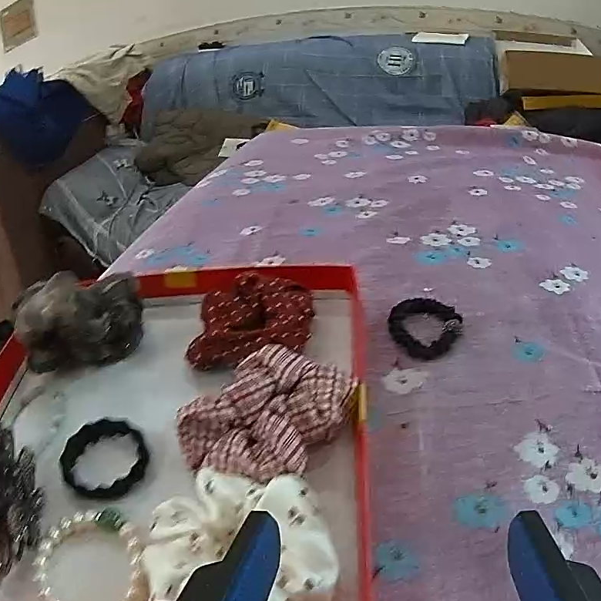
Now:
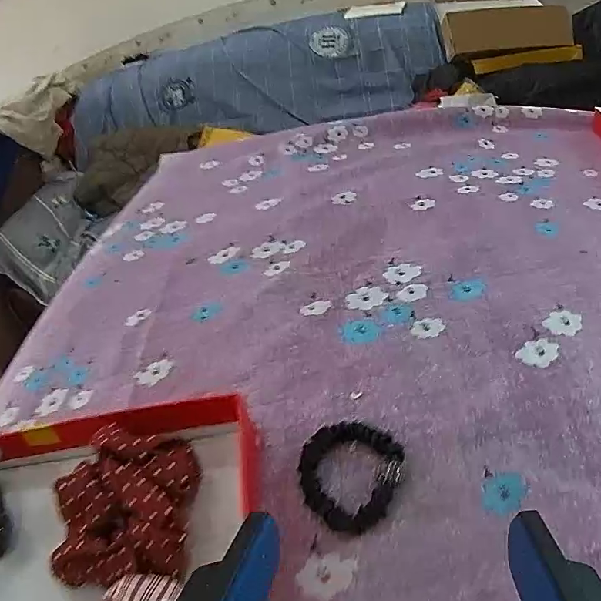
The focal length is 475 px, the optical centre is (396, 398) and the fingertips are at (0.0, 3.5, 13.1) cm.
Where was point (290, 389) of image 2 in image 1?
[380, 280]
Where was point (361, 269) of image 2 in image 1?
[432, 223]
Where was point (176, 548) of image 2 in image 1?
[302, 342]
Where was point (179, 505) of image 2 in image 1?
[302, 325]
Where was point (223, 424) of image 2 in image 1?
[334, 290]
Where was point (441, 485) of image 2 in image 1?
[487, 341]
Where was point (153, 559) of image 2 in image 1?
[286, 343]
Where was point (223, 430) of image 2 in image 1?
[334, 293]
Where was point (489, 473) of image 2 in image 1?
[518, 340]
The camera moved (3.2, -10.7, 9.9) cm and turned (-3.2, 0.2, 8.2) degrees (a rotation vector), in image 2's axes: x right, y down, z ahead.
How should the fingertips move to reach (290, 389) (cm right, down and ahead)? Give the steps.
In image 1: (380, 280)
Lens distortion: small
With the camera's turn undone = (380, 280) rotated by (3.2, -0.2, -8.2) degrees = (359, 255)
Shift in y = 255 - 389 = -134 px
Pixels from centre = 255 - 398 = -143 px
Depth = (focal length · move down - pixels from centre · move ahead) / shift = (475 · (-10.7) - (-143) · 9.9) / (-134) = (-5082.5 - (-1415.7)) / (-134) = -3666.8 / (-134) = 27.4 cm
Right of the camera = (x - centre x) · depth / focal length = (290 - 396) · 27.4 / 475 = -6.1 cm
Down from the camera = (y - centre y) · depth / focal length = (389 - 398) · 27.4 / 475 = -0.5 cm
From the fingertips = (right, down, depth) - fingertips = (-6.1, -0.5, 27.4) - (0.0, 3.5, 13.1) = (-6.1, -4.0, 14.3) cm
Between the fingers? no
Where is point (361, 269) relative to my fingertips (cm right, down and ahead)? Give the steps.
In image 1: (432, 223)
Lens distortion: too large to triangulate
Depth by eye ≈ 33.9 cm
Right of the camera ≈ -2.5 cm
Down from the camera ≈ -9.4 cm
From the fingertips = (right, down, depth) - fingertips = (-2.5, -9.4, 33.9) - (0.0, 3.5, 13.1) = (-2.5, -12.9, 20.8) cm
Between the fingers? no
